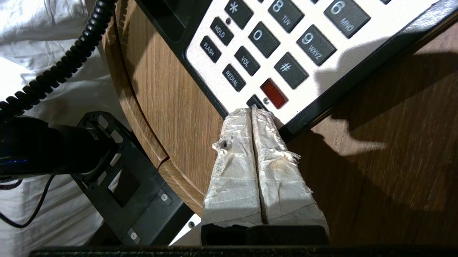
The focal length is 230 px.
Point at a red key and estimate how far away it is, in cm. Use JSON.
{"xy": [274, 93], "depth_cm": 11.6}
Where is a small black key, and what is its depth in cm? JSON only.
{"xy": [254, 102], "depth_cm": 12.4}
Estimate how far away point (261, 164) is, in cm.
8.7
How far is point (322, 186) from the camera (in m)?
0.150
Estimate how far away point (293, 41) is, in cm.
10.4
